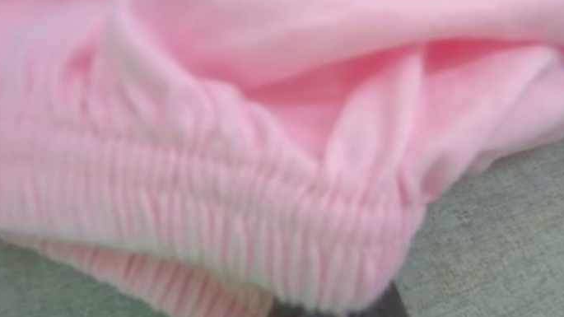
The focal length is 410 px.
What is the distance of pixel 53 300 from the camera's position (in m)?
0.084

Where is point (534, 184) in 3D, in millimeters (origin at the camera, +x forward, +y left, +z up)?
(113, -76, -7)

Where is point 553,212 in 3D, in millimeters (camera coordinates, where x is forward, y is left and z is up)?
(109, -80, -16)

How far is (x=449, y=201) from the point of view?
106 millimetres

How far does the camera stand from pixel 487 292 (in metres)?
0.095

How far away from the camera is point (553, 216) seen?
10.8 centimetres

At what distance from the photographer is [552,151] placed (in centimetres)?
11.9

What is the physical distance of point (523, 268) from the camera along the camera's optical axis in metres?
0.099

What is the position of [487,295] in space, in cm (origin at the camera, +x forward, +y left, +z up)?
(9.5, -5.2, -3.5)

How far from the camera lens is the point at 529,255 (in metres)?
0.101

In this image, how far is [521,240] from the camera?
0.338 ft

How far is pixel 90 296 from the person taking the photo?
0.281 feet
